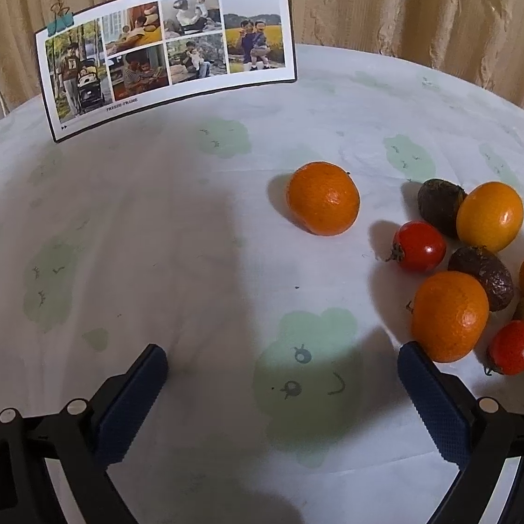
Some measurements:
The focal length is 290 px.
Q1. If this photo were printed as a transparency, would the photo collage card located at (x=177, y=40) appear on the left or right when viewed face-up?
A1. left

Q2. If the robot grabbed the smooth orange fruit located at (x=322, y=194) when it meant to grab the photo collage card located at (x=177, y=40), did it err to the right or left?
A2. right

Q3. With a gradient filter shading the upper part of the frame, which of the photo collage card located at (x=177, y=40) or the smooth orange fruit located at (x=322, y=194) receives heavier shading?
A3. the photo collage card

